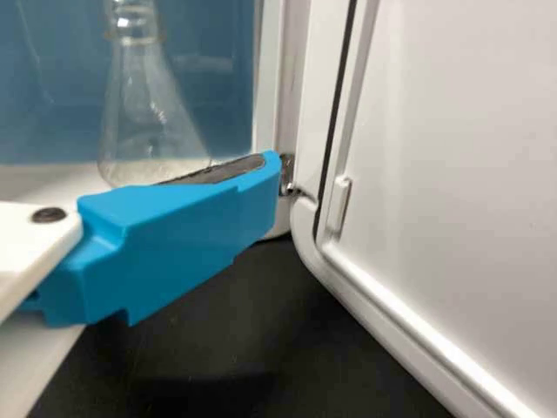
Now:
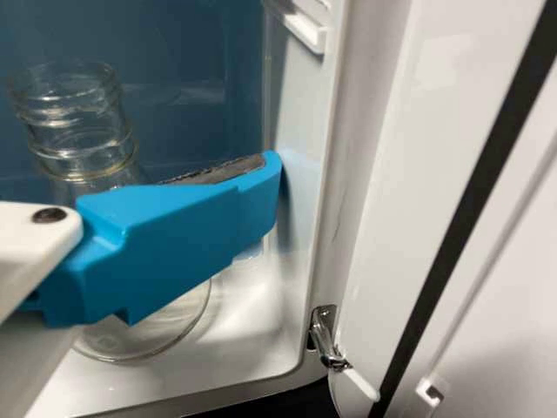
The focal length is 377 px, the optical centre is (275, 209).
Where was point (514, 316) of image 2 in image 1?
[376, 93]
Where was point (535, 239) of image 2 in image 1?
[380, 36]
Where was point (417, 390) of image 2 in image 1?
[336, 180]
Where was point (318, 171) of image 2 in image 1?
[279, 35]
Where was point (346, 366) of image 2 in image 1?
[299, 193]
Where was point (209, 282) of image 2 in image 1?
hidden
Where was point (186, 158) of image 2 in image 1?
[199, 98]
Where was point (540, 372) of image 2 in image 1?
[389, 125]
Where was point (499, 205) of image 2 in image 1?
[360, 16]
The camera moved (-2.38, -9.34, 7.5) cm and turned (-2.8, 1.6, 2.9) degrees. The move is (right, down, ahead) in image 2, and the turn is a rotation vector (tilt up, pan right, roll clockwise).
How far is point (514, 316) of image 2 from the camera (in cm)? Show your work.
In image 1: (376, 93)
Lens distortion: small
Without the rotation = (376, 93) rotated by (2.8, -1.6, -2.9) degrees = (360, 69)
Parallax in y = 69 - 316 = -247 px
Pixels from centre = 69 - 209 = -140 px
Depth = (focal length × move down - pixels from centre × move ahead) / parallax = (377 × (-9.34) - (-140) × 7.5) / (-247) = (-3521.18 - (-1050)) / (-247) = -2471.18 / (-247) = 10.0 cm
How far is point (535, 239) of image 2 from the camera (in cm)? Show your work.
In image 1: (380, 36)
Lens distortion: small
Without the rotation = (380, 36) rotated by (2.8, -1.6, -2.9) degrees = (362, 10)
Parallax in y = 10 - 239 = -229 px
Pixels from centre = 10 - 209 = -199 px
Depth = (focal length × move down - pixels from centre × move ahead) / parallax = (377 × (-9.34) - (-199) × 7.5) / (-229) = (-3521.18 - (-1492.5)) / (-229) = -2028.68 / (-229) = 8.9 cm
